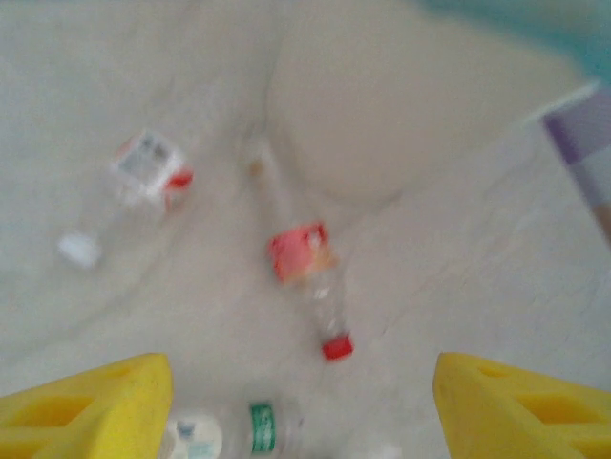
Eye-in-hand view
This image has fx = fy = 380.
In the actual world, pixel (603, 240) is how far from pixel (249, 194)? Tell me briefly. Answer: The Euclidean distance from pixel (603, 240) to pixel (249, 194) measures 57.3 cm.
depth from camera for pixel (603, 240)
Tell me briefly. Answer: Pixel (603, 240) sits 59.2 cm from the camera.
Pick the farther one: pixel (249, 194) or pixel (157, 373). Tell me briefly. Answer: Of pixel (249, 194) and pixel (157, 373), the one sitting further away is pixel (249, 194).
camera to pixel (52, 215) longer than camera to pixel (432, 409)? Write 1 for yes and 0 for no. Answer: 0
